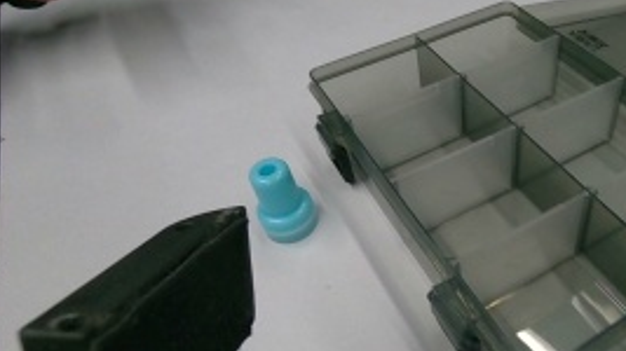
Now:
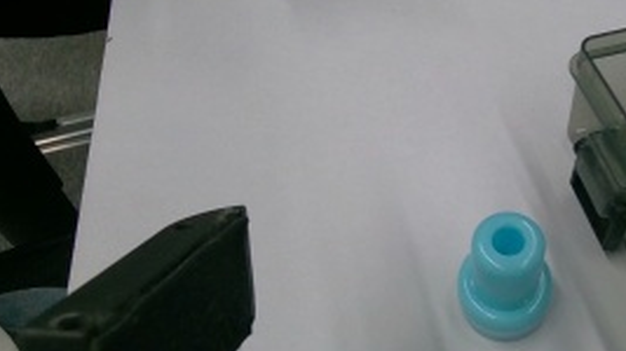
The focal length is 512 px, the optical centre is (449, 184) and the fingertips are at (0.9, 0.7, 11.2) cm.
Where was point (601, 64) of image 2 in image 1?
[324, 85]
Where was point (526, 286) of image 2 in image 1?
[289, 197]
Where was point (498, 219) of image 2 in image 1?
[264, 162]
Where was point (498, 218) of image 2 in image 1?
[263, 162]
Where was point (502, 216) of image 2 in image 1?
[266, 160]
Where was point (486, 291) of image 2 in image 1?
[265, 204]
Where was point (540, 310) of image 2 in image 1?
[307, 216]
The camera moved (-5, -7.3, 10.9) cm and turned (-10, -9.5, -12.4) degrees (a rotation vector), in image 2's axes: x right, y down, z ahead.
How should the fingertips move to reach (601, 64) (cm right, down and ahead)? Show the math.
Same point in image 1: (324, 85)
Lens distortion: small
Without the rotation = (324, 85) rotated by (10, 9.5, 12.4) degrees = (441, -25)
Shift in x = 441 - 601 = -160 px
Pixels from centre = 441 - 449 = -8 px
Depth = (focal length * move right - pixels from centre * move ahead) / shift = (512 * (-5) - (-8) * 10.9) / (-160) = (-2560 - (-87.2)) / (-160) = -2472.8 / (-160) = 15.5 cm
Right of the camera = (x - centre x) * depth / focal length = (601 - 449) * 15.5 / 512 = 4.6 cm
Down from the camera = (y - centre y) * depth / focal length = (64 - 184) * 15.5 / 512 = -3.6 cm
From the fingertips = (right, down, depth) - fingertips = (4.6, -3.6, 15.5) - (0.9, 0.7, 11.2) = (3.7, -4.3, 4.3) cm
Between the fingers? no
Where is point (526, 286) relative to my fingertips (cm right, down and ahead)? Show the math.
Same point in image 1: (289, 197)
Lens distortion: small
Without the rotation = (289, 197) rotated by (10, 9.5, 12.4) degrees = (387, 84)
Shift in y = 84 - 286 = -202 px
Pixels from centre = 84 - 184 = -100 px
Depth = (focal length * move down - pixels from centre * move ahead) / shift = (512 * (-7.3) - (-100) * 10.9) / (-202) = (-3737.6 - (-1090)) / (-202) = -2647.6 / (-202) = 13.1 cm
Right of the camera = (x - centre x) * depth / focal length = (526 - 449) * 13.1 / 512 = 2.0 cm
Down from the camera = (y - centre y) * depth / focal length = (286 - 184) * 13.1 / 512 = 2.6 cm
From the fingertips = (right, down, depth) - fingertips = (2.0, 2.6, 13.1) - (0.9, 0.7, 11.2) = (1.1, 1.9, 1.9) cm
Between the fingers? no
